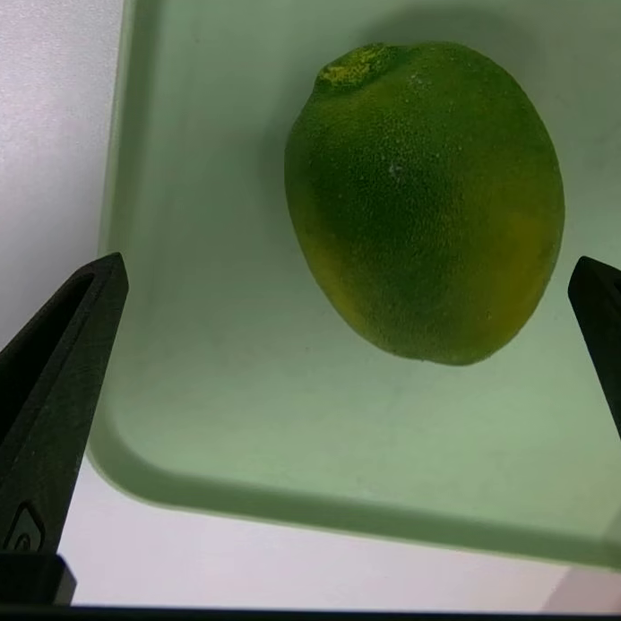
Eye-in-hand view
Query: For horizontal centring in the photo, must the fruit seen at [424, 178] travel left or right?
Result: Left
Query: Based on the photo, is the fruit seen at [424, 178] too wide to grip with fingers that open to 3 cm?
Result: Yes
